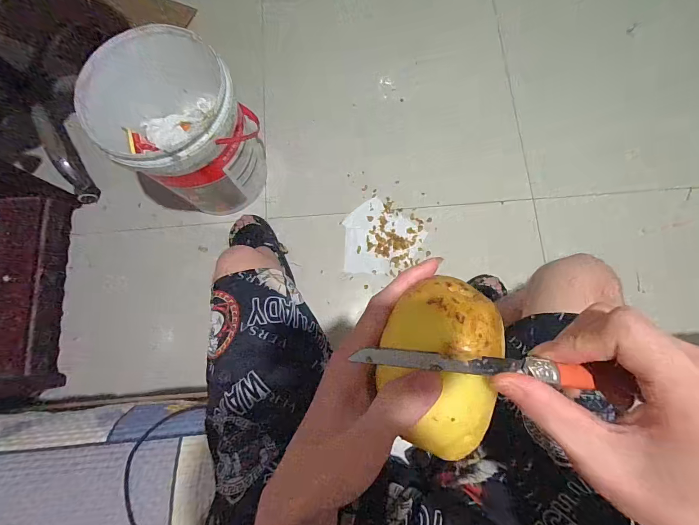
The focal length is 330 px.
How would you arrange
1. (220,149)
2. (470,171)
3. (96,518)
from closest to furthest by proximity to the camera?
(96,518) < (220,149) < (470,171)

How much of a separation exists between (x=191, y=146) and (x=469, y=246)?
0.768 metres

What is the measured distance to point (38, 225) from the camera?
0.903 meters

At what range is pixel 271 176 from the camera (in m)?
1.029

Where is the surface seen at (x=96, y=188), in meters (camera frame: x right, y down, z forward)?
(-0.785, -0.229, 1.022)

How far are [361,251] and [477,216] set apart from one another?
0.369 meters

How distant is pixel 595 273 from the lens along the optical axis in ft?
1.383

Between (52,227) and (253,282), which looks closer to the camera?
(253,282)

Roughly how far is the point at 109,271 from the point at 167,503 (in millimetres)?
860

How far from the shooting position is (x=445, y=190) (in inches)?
40.14

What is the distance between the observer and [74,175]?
0.956m

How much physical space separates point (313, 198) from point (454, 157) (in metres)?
0.459

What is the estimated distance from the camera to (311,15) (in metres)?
0.989

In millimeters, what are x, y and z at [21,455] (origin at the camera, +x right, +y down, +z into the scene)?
(-497, 293, 501)

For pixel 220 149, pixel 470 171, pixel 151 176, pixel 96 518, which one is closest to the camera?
pixel 96 518

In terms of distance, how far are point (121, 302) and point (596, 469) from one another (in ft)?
4.301

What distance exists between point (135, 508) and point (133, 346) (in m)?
0.868

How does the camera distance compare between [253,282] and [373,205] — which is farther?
[373,205]

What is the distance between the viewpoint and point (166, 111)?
878 mm

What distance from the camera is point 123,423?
0.532 m

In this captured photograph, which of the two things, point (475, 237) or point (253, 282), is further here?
point (475, 237)

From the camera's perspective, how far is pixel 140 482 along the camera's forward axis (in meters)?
0.477

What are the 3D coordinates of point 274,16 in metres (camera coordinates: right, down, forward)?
(-0.225, -0.740, 0.993)
